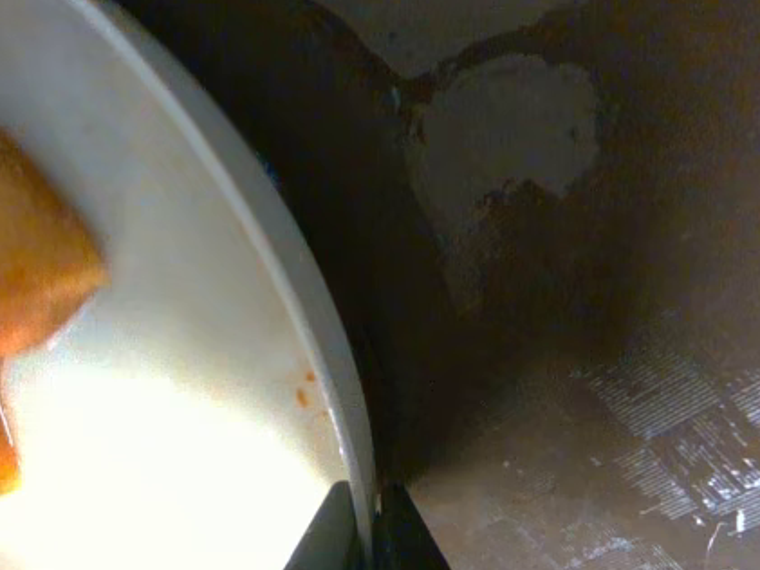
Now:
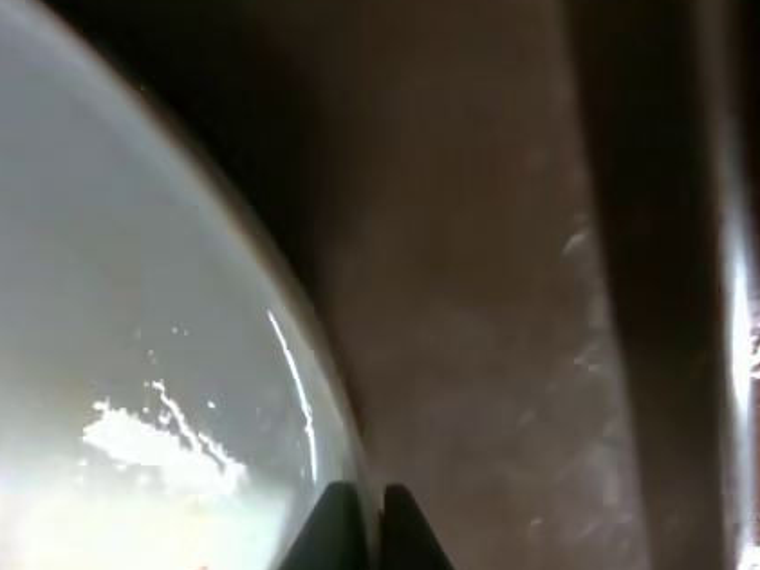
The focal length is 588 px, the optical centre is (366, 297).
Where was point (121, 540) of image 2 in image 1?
out of view
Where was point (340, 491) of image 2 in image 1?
on the gripper
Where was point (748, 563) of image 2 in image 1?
out of view
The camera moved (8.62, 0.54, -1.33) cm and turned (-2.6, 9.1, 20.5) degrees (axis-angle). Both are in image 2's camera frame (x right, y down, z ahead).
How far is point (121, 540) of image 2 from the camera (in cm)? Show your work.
Same point in image 1: out of view, so can't triangulate
Estimated depth ≈ 11.9 cm
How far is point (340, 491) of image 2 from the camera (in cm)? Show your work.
Same point in image 1: it moves with the camera, so can't triangulate
Estimated depth ≈ 8.8 cm
